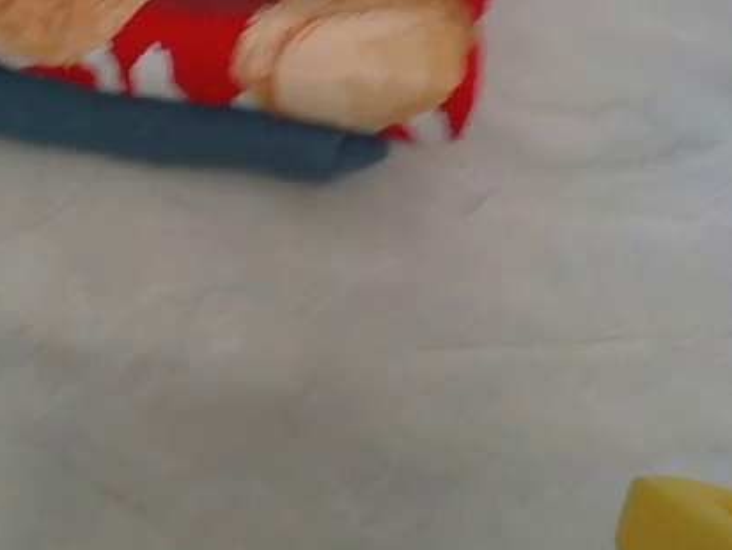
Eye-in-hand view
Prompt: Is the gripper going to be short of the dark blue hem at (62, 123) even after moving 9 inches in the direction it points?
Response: No

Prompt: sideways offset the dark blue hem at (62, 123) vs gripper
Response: Left: 2.3 inches

